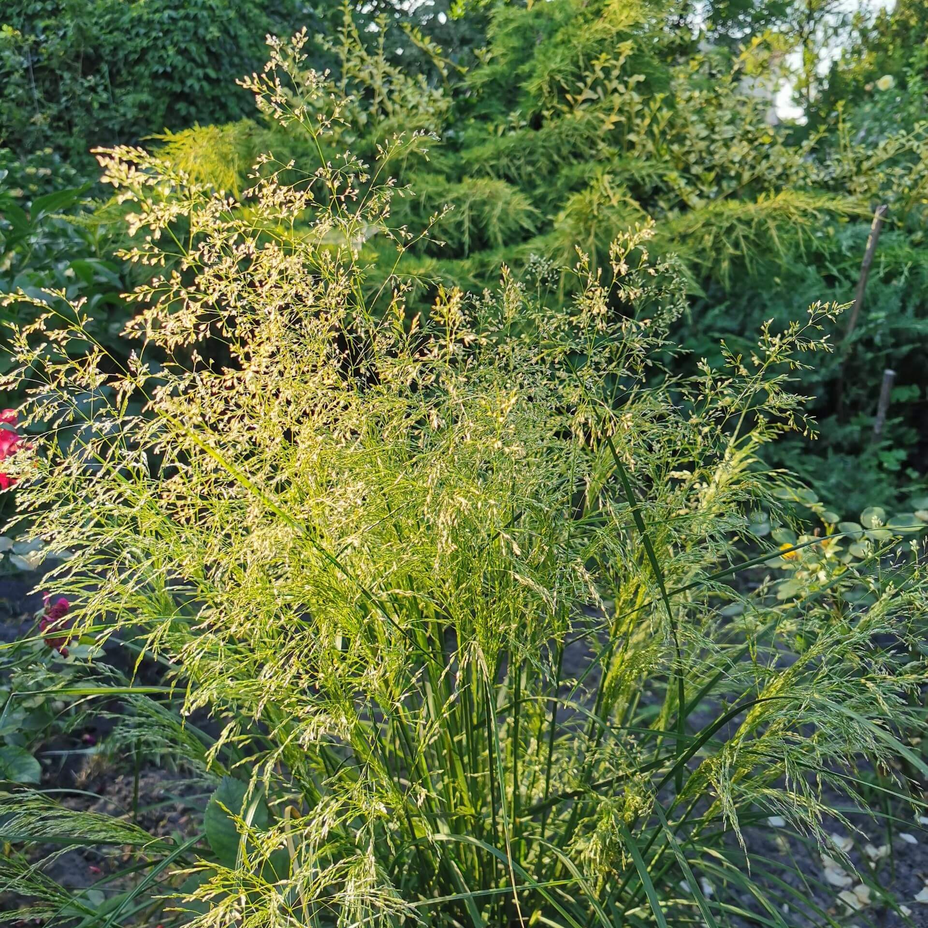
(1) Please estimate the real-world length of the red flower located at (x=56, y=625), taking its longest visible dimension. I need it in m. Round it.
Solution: 0.1 m
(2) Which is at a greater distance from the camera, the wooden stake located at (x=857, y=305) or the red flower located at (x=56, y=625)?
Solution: the wooden stake
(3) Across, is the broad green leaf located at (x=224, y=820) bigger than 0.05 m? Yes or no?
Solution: yes
